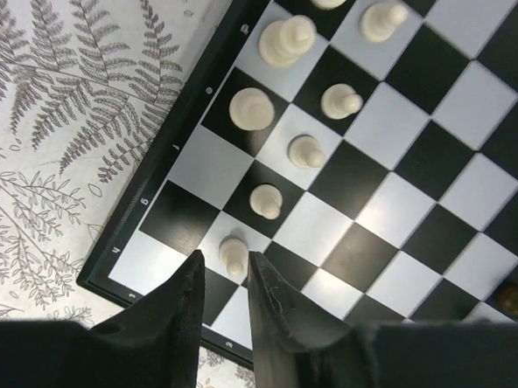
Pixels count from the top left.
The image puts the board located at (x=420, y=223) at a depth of 20.2 centimetres.
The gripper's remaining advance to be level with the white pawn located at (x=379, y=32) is 8.8 centimetres.
